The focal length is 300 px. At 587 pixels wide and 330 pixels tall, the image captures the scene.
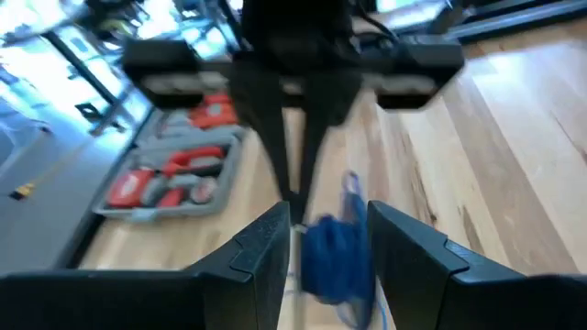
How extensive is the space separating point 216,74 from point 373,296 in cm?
14.0

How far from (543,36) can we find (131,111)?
2717 millimetres

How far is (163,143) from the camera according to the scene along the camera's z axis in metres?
0.478

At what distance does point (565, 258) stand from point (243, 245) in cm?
28.9

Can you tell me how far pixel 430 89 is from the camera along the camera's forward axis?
0.178m

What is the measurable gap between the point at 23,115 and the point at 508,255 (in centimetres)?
427.9

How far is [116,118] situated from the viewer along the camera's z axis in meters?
2.473

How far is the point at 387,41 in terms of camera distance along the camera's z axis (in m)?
0.480

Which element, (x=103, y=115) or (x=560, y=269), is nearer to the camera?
(x=560, y=269)

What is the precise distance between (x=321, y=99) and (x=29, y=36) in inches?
97.92

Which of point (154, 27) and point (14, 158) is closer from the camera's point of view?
point (14, 158)

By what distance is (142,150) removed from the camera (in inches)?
18.97

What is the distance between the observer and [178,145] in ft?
1.516

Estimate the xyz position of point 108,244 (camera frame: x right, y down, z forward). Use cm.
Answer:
(-25.4, 10.4, 39.9)

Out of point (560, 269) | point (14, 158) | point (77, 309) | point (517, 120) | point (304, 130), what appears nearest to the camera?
point (77, 309)

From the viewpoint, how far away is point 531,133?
0.317 metres

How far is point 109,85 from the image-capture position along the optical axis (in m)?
2.890

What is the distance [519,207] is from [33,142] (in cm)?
353.1

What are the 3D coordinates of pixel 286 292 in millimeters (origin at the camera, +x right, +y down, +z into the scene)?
(-9, 122, 287)

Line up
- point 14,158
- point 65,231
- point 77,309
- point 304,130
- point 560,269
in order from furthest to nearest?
1. point 14,158
2. point 65,231
3. point 560,269
4. point 304,130
5. point 77,309

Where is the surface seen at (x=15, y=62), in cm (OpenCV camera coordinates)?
(-315.4, -118.0, 329.9)

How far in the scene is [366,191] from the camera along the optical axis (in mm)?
334

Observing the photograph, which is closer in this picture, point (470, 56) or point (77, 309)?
point (77, 309)
